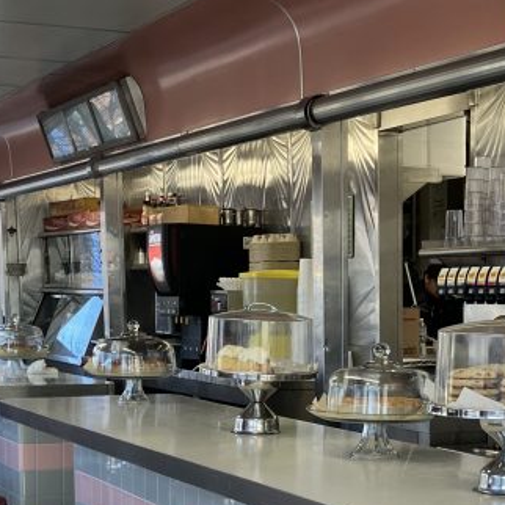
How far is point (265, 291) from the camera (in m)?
6.758
